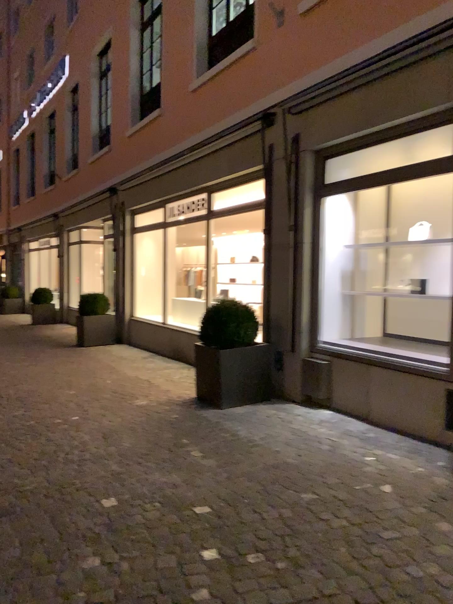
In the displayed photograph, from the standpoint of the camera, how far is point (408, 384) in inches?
160

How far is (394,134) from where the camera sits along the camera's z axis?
4.09 meters

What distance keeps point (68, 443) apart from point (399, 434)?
2.68 m

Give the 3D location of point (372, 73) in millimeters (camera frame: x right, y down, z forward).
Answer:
(1188, -1793, 4035)

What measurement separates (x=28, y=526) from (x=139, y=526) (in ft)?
1.94

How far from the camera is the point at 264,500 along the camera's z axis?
2.91m

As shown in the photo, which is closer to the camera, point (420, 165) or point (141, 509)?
point (141, 509)

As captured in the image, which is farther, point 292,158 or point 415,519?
point 292,158

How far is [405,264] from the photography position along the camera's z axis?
465 centimetres

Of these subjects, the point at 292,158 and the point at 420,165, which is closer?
the point at 420,165

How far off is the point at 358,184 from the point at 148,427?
283cm

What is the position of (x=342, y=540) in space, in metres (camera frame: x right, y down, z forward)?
(0.57, 1.19, 2.44)

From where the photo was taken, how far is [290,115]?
4.93 meters

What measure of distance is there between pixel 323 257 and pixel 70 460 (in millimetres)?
2902

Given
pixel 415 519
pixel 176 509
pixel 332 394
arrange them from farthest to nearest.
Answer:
1. pixel 332 394
2. pixel 176 509
3. pixel 415 519

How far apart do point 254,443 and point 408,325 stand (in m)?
1.81

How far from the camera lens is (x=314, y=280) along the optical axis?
4965mm

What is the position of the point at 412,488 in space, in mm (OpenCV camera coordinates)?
(1123, 1157, 2998)

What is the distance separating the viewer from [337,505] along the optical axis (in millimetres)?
2807

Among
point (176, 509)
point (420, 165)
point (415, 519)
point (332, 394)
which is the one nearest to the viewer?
point (415, 519)

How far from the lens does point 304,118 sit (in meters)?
4.88

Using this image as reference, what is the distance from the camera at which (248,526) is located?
261cm

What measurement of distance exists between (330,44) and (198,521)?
160 inches
